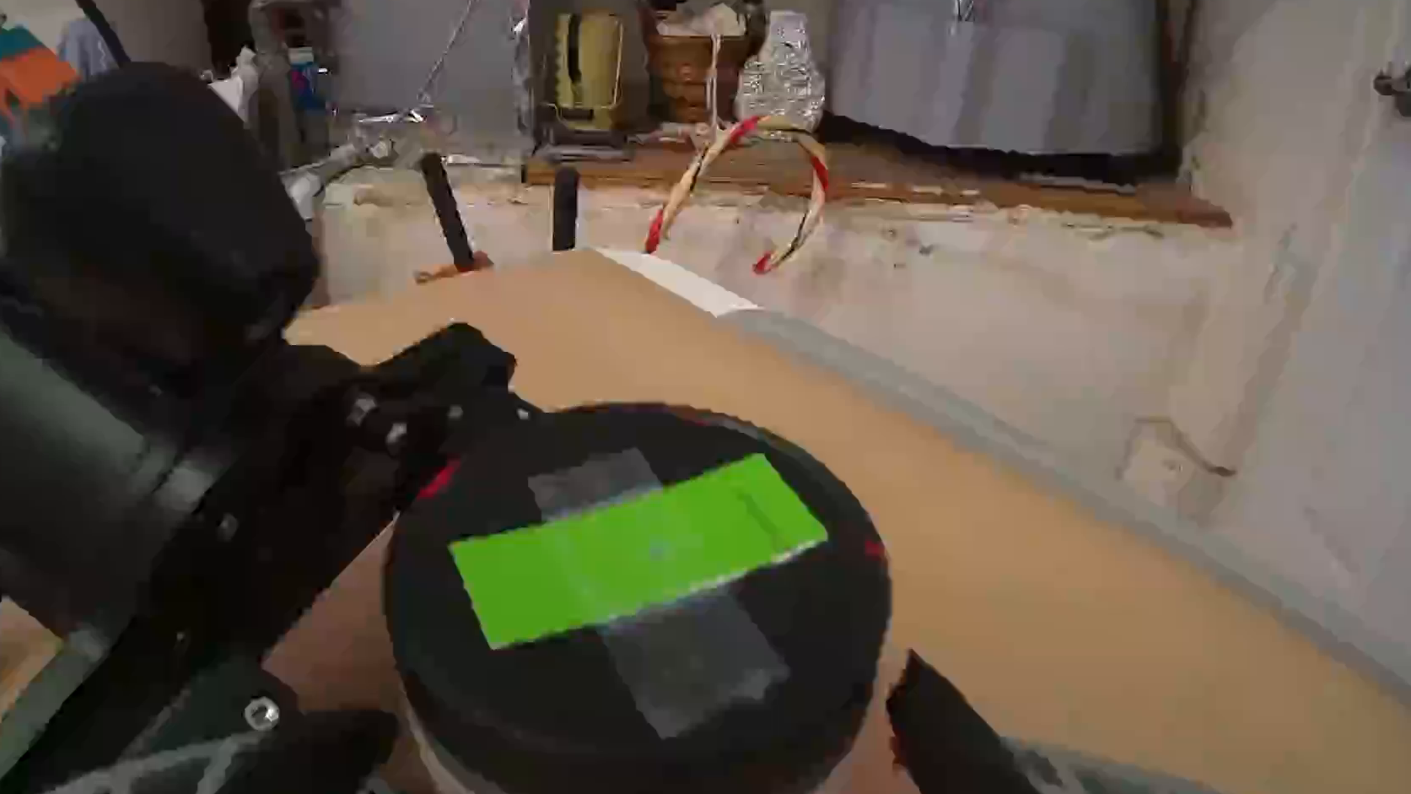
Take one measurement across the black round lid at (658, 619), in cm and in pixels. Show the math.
Real size ≈ 6.9 cm
Opposite edges: (386, 573), (878, 657)
Size in pixels = √((878 - 386)² + (657 - 573)²) = 499 px
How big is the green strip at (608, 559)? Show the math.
Real size ≈ 5.1 cm
Opposite edges: (471, 599), (802, 503)
Size in pixels = √((802 - 471)² + (599 - 503)²) = 345 px
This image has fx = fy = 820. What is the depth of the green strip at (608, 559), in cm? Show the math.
Depth = focal length · real size / size in pixels = 820 · 5.1 / 345 = 12.1 cm
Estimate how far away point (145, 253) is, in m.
0.098
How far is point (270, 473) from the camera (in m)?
0.134
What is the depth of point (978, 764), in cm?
9.3
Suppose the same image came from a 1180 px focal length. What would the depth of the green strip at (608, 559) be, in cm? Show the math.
Depth = focal length · real size / size in pixels = 1180 · 5.1 / 345 = 17.4 cm
